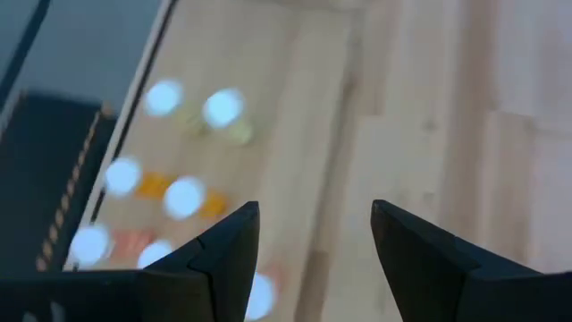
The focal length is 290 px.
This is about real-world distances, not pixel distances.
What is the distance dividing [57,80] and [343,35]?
1432mm

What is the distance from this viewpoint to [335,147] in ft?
1.01

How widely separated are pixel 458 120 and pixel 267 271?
245 mm

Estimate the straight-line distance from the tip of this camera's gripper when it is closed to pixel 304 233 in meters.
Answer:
0.14

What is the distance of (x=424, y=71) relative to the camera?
0.32 meters

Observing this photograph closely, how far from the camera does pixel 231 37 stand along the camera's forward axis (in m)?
0.30

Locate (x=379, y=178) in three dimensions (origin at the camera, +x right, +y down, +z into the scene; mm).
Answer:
(92, 15, 295)

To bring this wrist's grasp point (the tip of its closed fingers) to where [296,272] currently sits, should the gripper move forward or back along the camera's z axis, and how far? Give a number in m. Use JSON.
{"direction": "forward", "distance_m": 0.129}

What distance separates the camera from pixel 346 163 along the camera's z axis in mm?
302

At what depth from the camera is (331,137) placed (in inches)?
10.34

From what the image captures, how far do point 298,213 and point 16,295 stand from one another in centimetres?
21.9

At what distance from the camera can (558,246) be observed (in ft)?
0.87

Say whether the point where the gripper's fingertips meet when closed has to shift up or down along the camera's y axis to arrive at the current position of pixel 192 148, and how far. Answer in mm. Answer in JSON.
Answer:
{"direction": "up", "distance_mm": 34}

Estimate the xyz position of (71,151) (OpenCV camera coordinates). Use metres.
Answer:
(-0.806, -0.045, 1.060)

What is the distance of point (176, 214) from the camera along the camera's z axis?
0.636 ft

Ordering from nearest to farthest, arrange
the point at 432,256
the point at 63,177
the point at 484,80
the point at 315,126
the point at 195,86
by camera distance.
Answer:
the point at 432,256, the point at 315,126, the point at 195,86, the point at 484,80, the point at 63,177

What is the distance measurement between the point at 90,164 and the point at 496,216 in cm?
73.3

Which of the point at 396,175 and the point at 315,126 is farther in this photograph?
the point at 396,175

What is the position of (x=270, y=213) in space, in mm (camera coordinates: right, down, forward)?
(-16, 43, 252)

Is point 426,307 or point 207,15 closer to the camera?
point 426,307

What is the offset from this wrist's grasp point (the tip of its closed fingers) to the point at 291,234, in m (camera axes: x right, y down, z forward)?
(-0.008, 0.041, 0.136)

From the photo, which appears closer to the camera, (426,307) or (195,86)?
(426,307)

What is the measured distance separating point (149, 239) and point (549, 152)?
1.282 ft

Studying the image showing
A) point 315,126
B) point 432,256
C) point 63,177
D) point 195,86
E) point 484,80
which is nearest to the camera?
point 432,256

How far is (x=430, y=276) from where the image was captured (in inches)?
2.73

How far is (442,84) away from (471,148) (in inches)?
2.98

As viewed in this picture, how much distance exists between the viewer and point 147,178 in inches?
8.62
